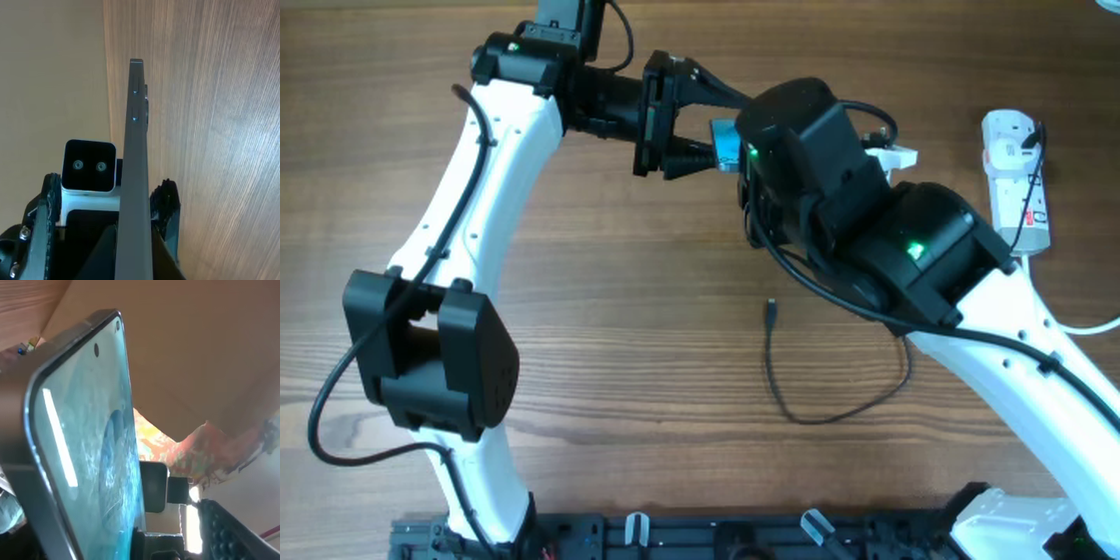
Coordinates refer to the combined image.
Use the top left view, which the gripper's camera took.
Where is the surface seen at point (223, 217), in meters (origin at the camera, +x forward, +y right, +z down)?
(0.546, 0.169, 0.156)

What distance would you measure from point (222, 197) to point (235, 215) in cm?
4.0

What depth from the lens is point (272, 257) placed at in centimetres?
49.5

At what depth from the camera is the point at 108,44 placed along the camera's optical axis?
1.890 ft

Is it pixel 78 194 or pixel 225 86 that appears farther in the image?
pixel 225 86

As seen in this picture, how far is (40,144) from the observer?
0.580m

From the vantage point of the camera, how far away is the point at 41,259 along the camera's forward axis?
0.412 feet

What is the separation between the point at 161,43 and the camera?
1.534ft

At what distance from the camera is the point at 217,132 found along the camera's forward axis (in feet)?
1.517

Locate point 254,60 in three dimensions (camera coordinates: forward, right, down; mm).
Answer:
(361, 153, -106)

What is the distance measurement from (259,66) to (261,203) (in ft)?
0.763

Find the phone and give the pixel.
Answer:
(134,148)

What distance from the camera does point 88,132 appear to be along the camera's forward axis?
66.8 centimetres

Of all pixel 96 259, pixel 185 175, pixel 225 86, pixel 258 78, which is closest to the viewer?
pixel 96 259

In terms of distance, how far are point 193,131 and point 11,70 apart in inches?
13.49

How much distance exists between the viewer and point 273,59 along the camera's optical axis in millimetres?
342

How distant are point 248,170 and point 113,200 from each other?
309 millimetres

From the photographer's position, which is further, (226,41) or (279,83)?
(226,41)
